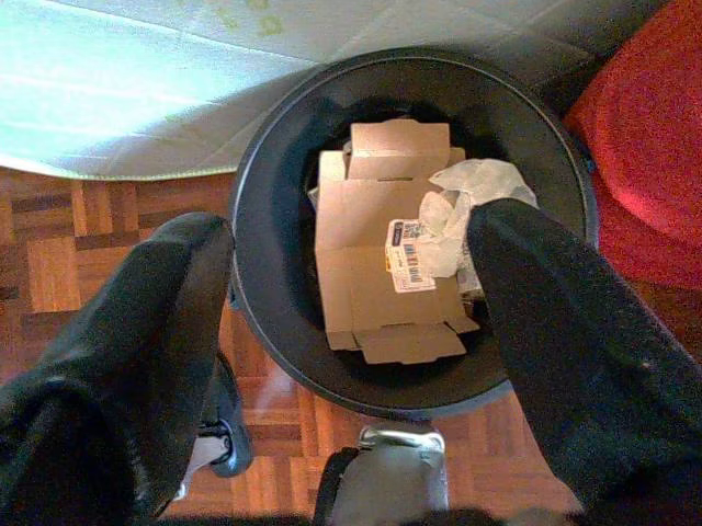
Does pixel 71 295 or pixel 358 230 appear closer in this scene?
pixel 358 230

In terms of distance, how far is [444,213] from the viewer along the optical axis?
19.01 inches

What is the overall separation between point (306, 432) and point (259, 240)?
0.37 metres

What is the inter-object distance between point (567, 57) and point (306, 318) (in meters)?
0.34

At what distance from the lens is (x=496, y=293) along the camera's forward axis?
0.298 feet

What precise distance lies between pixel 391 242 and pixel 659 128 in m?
0.29

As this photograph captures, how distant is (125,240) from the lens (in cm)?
71.9

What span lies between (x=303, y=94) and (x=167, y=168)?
0.33 meters

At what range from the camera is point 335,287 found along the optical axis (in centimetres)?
49.1

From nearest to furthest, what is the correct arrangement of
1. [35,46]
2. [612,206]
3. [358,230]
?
1. [35,46]
2. [612,206]
3. [358,230]

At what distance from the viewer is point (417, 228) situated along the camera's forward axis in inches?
19.76

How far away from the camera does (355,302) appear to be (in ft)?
1.60

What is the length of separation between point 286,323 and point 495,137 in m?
0.27

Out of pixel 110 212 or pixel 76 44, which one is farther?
pixel 110 212

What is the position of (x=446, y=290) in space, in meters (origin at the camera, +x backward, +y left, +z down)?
(-0.506, -0.111, 0.040)

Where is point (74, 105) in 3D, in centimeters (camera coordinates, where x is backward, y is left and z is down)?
(-37.7, 23.4, -12.8)

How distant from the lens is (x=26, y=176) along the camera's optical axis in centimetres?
75.5

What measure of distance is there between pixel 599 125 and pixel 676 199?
6.8 centimetres

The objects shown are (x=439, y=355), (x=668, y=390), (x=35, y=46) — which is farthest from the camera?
(x=439, y=355)

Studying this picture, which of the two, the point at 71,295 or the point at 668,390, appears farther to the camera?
the point at 71,295

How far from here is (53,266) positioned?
0.75 metres

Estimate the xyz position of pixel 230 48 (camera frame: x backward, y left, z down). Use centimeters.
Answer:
(-30.7, 8.2, -14.3)

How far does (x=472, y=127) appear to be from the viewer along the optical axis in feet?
1.41
